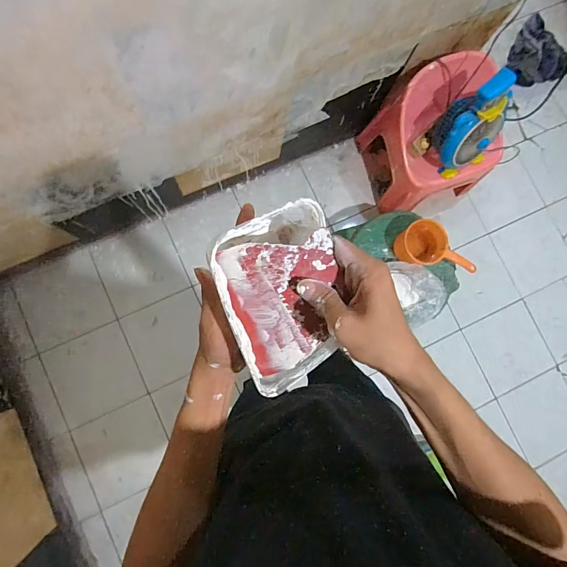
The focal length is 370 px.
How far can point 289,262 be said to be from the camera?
32.5cm

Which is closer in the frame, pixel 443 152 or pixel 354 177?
pixel 443 152

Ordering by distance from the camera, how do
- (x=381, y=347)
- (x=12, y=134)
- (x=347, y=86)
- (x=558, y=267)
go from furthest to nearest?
(x=558, y=267), (x=347, y=86), (x=12, y=134), (x=381, y=347)

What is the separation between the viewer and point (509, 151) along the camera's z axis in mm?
1507

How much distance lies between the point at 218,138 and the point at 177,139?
5.03 inches

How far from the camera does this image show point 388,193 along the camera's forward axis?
1.352m

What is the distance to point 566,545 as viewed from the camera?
1.012 ft

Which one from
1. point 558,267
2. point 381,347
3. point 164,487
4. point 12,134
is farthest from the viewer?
point 558,267

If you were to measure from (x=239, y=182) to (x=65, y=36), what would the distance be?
2.737ft

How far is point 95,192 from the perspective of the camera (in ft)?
3.483

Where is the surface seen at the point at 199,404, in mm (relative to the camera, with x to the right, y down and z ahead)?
(-87, 125, 382)

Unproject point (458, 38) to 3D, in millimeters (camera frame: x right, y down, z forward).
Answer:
(527, -739, 1117)

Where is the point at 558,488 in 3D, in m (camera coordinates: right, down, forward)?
(1.075, 0.803, 1.445)

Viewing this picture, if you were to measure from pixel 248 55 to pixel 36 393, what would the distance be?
4.069 ft

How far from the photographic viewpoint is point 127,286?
1.370 metres

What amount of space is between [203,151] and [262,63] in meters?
0.345

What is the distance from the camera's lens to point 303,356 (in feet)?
1.140

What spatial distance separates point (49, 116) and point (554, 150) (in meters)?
1.756

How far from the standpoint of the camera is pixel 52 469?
121.7cm

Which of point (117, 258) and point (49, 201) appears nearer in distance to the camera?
point (49, 201)

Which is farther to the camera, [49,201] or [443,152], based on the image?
[443,152]

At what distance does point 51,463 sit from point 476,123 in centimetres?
169.4

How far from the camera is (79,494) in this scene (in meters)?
1.230
